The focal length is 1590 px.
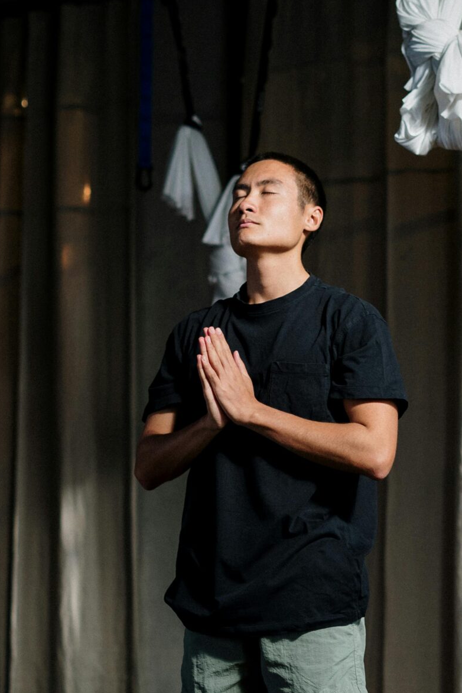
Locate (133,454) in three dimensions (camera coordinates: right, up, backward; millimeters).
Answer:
(-309, -344, -5058)

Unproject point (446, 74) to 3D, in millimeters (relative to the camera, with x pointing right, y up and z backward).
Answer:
(374, 469, -2798)

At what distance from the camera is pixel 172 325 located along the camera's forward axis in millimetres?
5093

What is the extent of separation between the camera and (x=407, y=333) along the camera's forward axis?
4.54m

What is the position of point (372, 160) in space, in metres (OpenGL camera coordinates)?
(0.42, 0.54, -4.73)

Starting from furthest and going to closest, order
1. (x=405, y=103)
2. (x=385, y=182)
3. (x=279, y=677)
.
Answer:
(x=385, y=182) → (x=405, y=103) → (x=279, y=677)

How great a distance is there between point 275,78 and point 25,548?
167 centimetres

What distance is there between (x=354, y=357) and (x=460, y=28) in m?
0.93

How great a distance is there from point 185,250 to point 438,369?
3.24ft

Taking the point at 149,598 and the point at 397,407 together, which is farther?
the point at 149,598

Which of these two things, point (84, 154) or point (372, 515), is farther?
point (84, 154)

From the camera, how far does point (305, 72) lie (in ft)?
16.0

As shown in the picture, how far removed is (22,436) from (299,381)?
9.93 ft

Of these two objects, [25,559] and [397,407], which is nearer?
[397,407]

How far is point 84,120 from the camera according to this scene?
5.29 meters

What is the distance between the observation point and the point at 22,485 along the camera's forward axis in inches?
201

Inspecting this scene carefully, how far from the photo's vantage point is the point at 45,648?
5.01m

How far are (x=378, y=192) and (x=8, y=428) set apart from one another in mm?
1474

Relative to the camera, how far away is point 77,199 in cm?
523

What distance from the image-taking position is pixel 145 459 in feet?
7.65

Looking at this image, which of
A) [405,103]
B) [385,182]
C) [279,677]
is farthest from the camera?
[385,182]

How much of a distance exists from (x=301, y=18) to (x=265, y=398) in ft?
9.47

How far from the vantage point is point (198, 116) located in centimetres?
513
